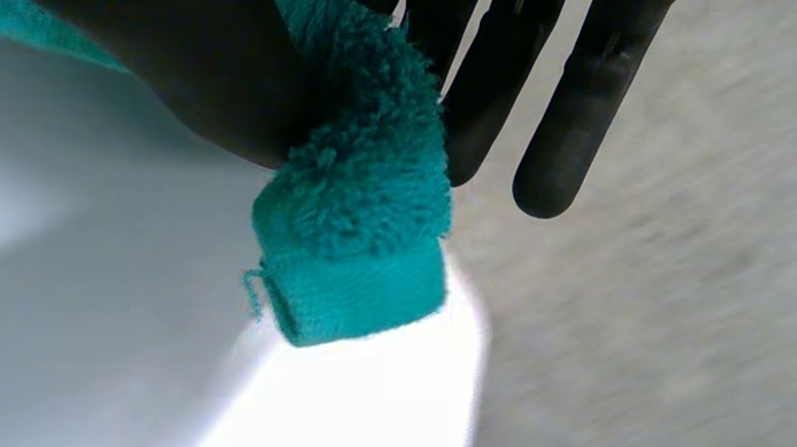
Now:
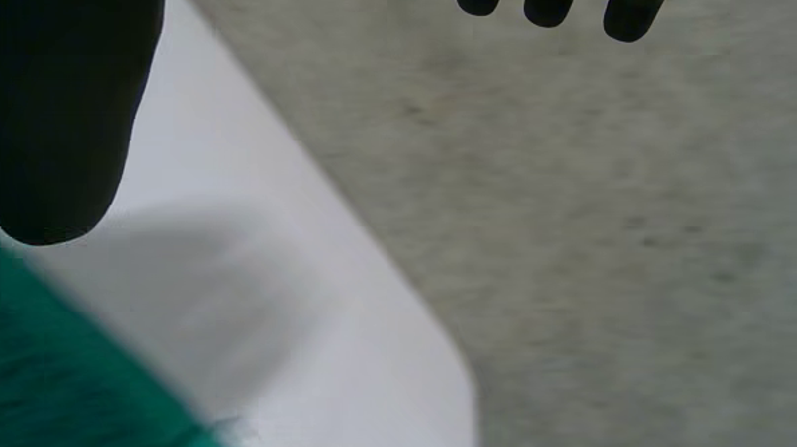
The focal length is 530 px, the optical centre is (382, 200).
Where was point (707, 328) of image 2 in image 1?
[691, 317]
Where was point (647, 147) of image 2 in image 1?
[660, 162]
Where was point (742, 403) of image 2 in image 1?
[711, 380]
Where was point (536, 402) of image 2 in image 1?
[537, 355]
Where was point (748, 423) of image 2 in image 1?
[713, 396]
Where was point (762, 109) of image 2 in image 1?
[772, 139]
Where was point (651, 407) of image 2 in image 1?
[633, 373]
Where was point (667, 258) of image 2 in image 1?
[664, 257]
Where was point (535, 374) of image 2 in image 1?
[538, 333]
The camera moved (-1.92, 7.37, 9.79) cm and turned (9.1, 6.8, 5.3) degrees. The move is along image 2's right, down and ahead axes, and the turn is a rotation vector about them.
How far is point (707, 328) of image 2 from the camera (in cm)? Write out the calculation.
In image 1: (691, 317)
Lens distortion: small
With the camera's turn undone = (691, 317) rotated by (-9.1, -6.8, -5.3) degrees = (636, 373)
Parallax in x = 636 − 707 = -71 px
Pixels from centre = 636 − 382 = 254 px
Depth = (focal length × move right − pixels from centre × move ahead) ÷ parallax = (530 × (-1.92) − 254 × 9.79) ÷ (-71) = (-1017.6 − 2486.66) ÷ (-71) = -3504.26 ÷ (-71) = 49.4 cm
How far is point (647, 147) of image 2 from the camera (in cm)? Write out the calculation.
In image 1: (660, 162)
Lens distortion: small
With the camera's turn undone = (660, 162) rotated by (-9.1, -6.8, -5.3) degrees = (583, 225)
Parallax in y = 225 − 147 = 78 px
Pixels from centre = 225 − 200 = 25 px
Depth = (focal length × move down − pixels from centre × move ahead) ÷ parallax = (530 × 7.37 − 25 × 9.79) ÷ 78 = (3906.1 − 244.75) ÷ 78 = 3661.35 ÷ 78 = 46.9 cm
